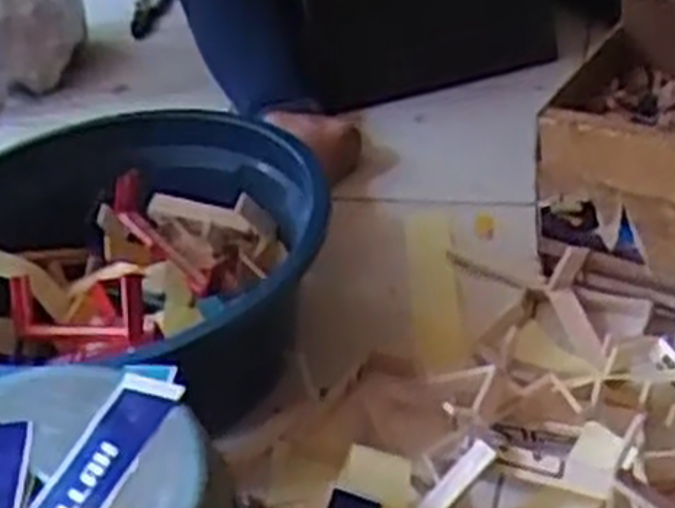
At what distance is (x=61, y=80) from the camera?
4.480 ft

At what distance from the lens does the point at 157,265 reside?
88.6 cm

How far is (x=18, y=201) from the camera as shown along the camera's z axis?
1.03 m

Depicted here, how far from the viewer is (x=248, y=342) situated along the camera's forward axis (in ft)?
2.79

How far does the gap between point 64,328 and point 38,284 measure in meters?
0.06

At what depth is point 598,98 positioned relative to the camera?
0.94m

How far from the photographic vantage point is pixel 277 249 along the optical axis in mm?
976

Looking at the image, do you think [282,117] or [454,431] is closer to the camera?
[454,431]

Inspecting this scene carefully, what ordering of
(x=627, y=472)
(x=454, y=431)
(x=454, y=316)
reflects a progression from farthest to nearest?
(x=454, y=316) > (x=454, y=431) > (x=627, y=472)

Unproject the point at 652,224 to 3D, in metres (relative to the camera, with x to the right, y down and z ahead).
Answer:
(0.247, -0.023, 0.872)

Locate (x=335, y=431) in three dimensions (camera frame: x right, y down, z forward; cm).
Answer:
(-0.2, 13.5, 84.6)

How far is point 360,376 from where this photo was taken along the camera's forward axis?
889mm

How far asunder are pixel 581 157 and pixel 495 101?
1.142 feet

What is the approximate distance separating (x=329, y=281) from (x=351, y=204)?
0.415ft

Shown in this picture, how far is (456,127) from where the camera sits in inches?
47.52

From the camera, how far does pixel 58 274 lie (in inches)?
38.48

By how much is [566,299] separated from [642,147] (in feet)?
0.54

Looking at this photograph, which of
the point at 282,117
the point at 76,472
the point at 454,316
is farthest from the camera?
the point at 282,117

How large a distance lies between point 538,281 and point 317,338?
21.5cm

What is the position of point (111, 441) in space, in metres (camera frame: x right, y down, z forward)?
(-0.134, 0.111, 0.661)

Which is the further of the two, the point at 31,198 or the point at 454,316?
the point at 31,198

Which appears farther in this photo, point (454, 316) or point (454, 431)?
point (454, 316)

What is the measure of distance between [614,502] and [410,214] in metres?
0.43
